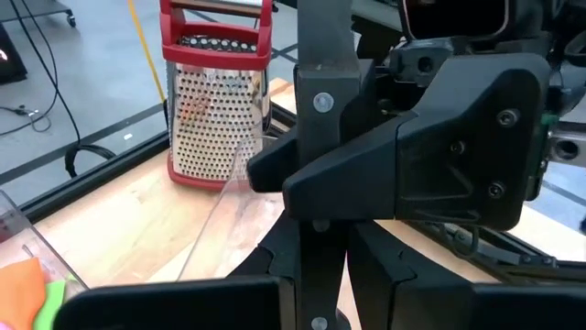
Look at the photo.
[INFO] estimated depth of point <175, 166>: 41.3 centimeters
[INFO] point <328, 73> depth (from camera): 8.8 centimeters
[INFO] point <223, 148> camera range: 38.7 centimeters
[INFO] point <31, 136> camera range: 161.6 centimeters
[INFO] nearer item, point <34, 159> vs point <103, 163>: point <103, 163>
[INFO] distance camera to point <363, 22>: 69.2 centimeters
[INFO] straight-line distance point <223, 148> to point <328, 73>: 31.6 centimeters
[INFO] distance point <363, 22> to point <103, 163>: 61.1 centimeters
